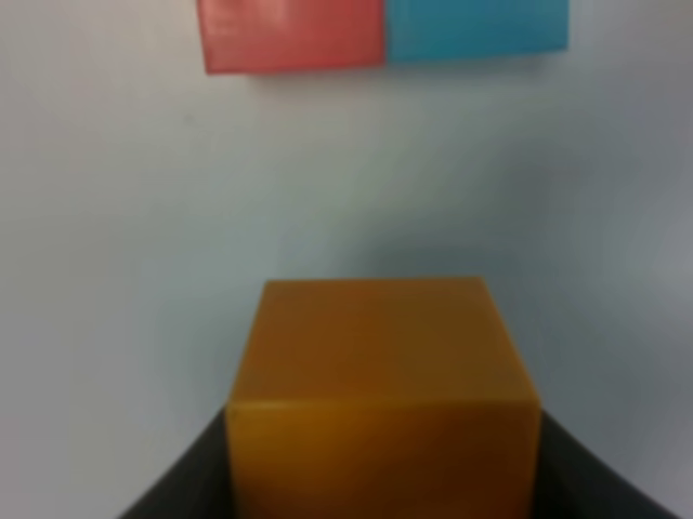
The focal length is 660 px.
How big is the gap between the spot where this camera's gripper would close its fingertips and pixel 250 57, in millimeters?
88

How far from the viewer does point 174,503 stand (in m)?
0.108

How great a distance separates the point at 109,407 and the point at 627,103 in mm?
190

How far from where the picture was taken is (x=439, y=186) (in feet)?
0.670

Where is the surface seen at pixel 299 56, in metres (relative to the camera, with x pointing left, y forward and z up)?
(0.011, 0.153, 0.047)

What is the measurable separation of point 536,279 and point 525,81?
6.2cm

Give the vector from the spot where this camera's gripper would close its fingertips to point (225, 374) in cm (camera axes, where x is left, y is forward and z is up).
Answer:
(4.3, 9.9, -0.8)

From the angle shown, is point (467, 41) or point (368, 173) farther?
point (368, 173)

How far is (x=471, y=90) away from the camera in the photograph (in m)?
0.196

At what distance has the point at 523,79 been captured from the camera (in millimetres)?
196

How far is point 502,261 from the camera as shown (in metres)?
0.212

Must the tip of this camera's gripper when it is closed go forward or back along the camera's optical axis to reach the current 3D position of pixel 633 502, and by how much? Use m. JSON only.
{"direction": "back", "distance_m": 0.021}

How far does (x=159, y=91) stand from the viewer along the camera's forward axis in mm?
193

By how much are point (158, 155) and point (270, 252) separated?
44 millimetres

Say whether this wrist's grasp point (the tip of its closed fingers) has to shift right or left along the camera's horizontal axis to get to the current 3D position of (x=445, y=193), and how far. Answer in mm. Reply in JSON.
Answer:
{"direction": "right", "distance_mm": 28}

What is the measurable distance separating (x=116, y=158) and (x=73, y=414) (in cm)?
8.8

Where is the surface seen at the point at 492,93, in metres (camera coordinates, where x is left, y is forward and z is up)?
(-0.043, 0.197, 0.050)

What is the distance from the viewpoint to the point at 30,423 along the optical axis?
22.3cm

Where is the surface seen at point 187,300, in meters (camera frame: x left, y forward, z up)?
(0.051, 0.211, -0.013)

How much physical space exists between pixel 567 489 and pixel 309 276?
0.383 feet

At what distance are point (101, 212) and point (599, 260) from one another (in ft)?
0.514

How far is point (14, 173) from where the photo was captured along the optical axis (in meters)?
0.199

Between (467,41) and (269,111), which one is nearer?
(467,41)

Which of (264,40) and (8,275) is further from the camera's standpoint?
(8,275)

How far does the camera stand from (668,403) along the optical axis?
228 millimetres
